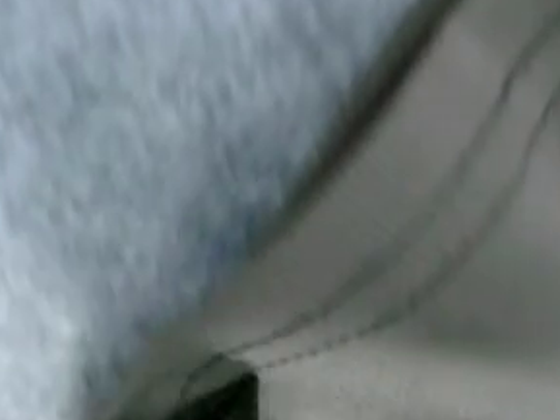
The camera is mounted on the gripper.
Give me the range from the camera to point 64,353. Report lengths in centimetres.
12.8 centimeters
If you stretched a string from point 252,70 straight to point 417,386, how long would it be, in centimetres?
5.3 centimeters
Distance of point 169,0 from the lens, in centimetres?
12.0 centimeters
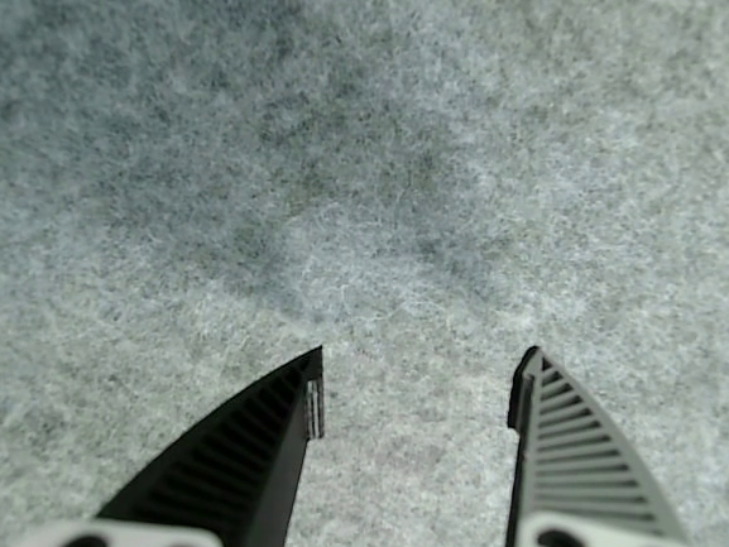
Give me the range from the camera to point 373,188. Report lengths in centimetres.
13.7 centimeters
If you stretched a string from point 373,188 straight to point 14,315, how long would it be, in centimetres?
9.2 centimeters
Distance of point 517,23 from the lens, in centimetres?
12.9 centimeters
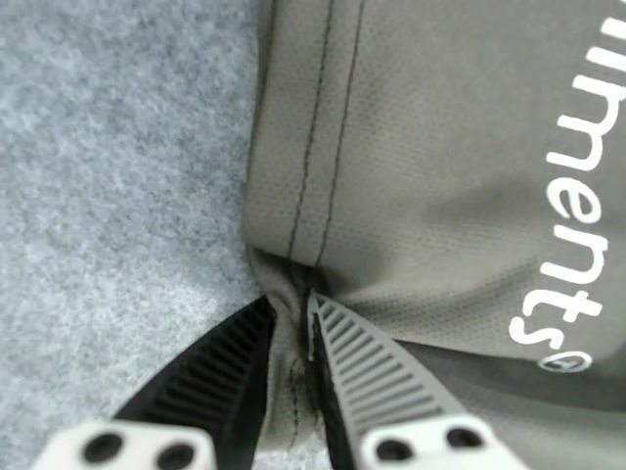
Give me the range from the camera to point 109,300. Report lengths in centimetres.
12.9 centimeters
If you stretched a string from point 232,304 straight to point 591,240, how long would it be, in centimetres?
9.5 centimeters
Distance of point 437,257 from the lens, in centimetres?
10.9 centimeters
